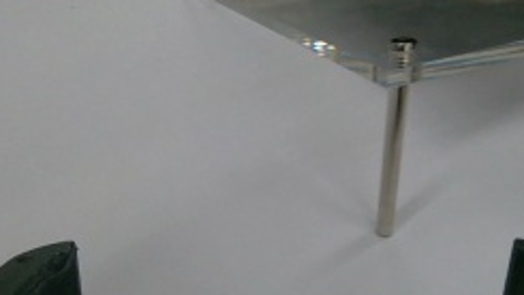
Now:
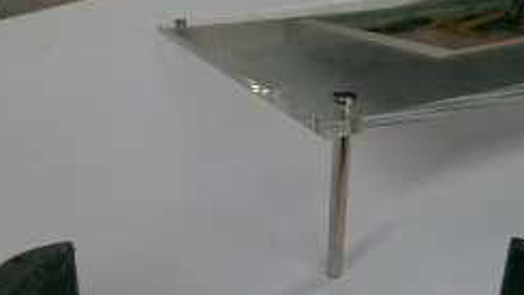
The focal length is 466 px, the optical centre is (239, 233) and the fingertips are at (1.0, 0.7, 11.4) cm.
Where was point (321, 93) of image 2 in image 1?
[376, 40]
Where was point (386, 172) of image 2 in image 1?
[436, 127]
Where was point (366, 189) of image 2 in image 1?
[418, 144]
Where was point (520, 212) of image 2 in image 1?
out of view
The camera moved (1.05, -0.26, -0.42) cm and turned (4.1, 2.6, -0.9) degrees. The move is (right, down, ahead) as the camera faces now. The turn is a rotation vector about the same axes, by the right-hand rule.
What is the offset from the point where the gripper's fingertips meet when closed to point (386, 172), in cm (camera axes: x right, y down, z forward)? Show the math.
Match in image 1: (436, 127)
Lens distortion: small
Without the rotation = (436, 127) rotated by (-4.1, -2.6, 0.9) degrees = (410, 166)
Parallax in x = 410 - 386 = 24 px
Pixels from centre = 410 - 239 = 171 px
Depth = (focal length × move right - pixels from centre × move ahead) / parallax = (466 × 1.05 - 171 × (-0.42)) / 24 = (489.3 - (-71.82)) / 24 = 561.12 / 24 = 23.4 cm
Right of the camera = (x - centre x) × depth / focal length = (386 - 239) × 23.4 / 466 = 7.4 cm
Down from the camera = (y - centre y) × depth / focal length = (172 - 233) × 23.4 / 466 = -3.1 cm
From the fingertips = (right, down, depth) - fingertips = (7.4, -3.1, 23.4) - (1.0, 0.7, 11.4) = (6.4, -3.8, 12.0) cm
Would the fingertips close on that exact spot? no
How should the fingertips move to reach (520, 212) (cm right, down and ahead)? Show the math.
Match in image 1: out of view, so can't triangulate
Estimated depth ≈ 20.6 cm
Right of the camera = (x - centre x) × depth / focal length = (520 - 239) × 20.6 / 466 = 12.4 cm
Down from the camera = (y - centre y) × depth / focal length = (212 - 233) × 20.6 / 466 = -0.9 cm
From the fingertips = (right, down, depth) - fingertips = (12.4, -0.9, 20.6) - (1.0, 0.7, 11.4) = (11.4, -1.6, 9.2) cm
Would the fingertips close on that exact spot? no
